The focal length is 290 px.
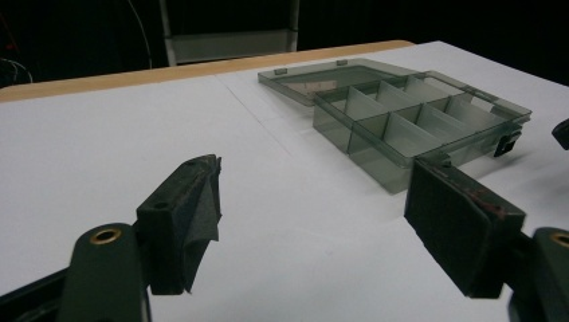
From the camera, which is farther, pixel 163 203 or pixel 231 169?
pixel 231 169

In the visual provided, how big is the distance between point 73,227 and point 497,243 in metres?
0.320

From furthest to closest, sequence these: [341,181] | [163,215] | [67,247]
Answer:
[341,181] > [67,247] > [163,215]

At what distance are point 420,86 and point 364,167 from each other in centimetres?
22.4

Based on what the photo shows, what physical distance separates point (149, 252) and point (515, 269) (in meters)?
0.084

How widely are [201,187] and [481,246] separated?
72mm

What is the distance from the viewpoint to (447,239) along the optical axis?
0.079 m

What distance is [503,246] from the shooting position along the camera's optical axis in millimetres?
66

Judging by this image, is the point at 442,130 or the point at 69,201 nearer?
the point at 69,201

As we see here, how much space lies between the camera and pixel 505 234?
66 mm

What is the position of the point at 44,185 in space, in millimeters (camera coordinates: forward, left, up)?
(308, 256, -26)

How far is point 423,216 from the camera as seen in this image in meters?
0.089

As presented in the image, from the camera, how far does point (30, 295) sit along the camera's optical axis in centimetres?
5.8

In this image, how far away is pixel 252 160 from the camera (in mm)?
378

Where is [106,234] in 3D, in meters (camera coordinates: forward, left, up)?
(0.065, 0.040, -0.016)

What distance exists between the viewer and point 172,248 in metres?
0.068

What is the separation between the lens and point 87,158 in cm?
35.1
